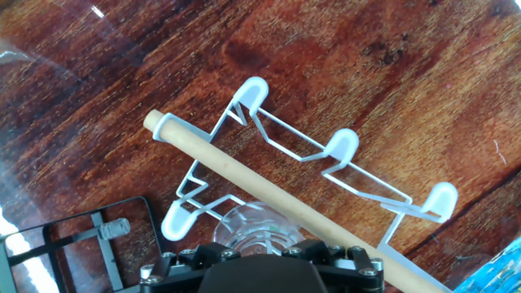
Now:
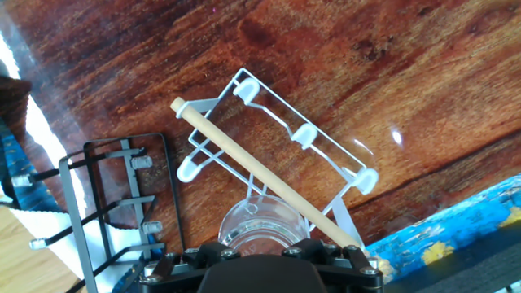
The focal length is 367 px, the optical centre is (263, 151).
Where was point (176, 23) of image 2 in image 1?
[147, 58]
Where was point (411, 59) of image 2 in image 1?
[435, 56]
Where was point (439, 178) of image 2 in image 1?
[506, 194]
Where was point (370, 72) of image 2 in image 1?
[390, 77]
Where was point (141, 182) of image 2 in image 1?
[123, 268]
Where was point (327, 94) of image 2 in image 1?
[344, 112]
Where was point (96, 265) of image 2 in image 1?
out of view
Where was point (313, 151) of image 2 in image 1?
[341, 187]
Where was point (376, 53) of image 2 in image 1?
[392, 55]
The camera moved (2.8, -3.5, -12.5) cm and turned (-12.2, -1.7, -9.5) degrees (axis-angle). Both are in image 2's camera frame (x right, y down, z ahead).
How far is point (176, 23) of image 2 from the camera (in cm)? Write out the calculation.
Same point in image 1: (147, 58)
Lens distortion: small
With the camera's turn undone = (147, 58) rotated by (12.2, 1.7, 9.5) degrees = (174, -49)
Disparity in y = -49 − 23 = -72 px
Pixels from centre = -49 − 151 = -200 px
Depth = (focal length × move down − pixels from centre × move ahead) / disparity = (367 × (-3.5) − (-200) × (-12.5)) / (-72) = (-1284.5 − 2500) / (-72) = -3784.5 / (-72) = 52.6 cm
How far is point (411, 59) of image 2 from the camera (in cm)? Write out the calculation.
Same point in image 1: (435, 56)
Lens distortion: small
With the camera's turn undone = (435, 56) rotated by (12.2, 1.7, 9.5) degrees = (483, -1)
Disparity in x = 483 − 411 = 72 px
Pixels from centre = 483 − 263 = 220 px
Depth = (focal length × move right − pixels from centre × move ahead) / disparity = (367 × 2.8 − 220 × (-12.5)) / 72 = (1027.6 − (-2750)) / 72 = 3777.6 / 72 = 52.5 cm
